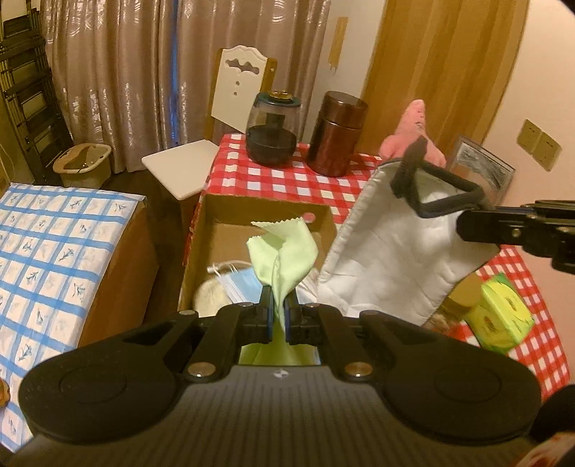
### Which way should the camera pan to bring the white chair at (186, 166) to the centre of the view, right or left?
left

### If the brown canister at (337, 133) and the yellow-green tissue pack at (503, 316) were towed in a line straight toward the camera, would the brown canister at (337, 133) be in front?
no

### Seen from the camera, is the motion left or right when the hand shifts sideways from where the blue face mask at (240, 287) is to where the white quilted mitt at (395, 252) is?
right

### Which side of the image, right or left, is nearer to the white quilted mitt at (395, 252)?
right

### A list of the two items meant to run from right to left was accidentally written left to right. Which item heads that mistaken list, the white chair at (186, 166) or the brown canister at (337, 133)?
the white chair

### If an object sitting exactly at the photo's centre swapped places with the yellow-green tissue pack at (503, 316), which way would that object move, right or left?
right

